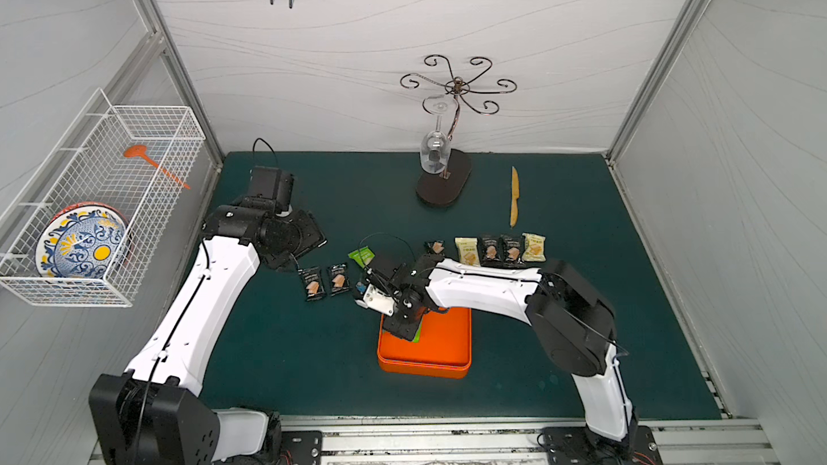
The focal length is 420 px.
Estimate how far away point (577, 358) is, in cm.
50.0
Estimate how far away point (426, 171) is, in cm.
97.7
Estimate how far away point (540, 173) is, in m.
1.200
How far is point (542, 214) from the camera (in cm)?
110.4
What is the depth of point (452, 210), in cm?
111.6
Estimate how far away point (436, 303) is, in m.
0.659
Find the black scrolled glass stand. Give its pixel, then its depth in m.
(442, 189), 1.155 m
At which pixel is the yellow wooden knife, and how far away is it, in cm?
(515, 186), 116.5 cm
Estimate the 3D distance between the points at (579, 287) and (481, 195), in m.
0.614
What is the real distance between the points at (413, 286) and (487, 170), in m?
0.624
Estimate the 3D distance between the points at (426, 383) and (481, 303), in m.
0.331
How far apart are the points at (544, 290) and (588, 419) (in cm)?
25.6
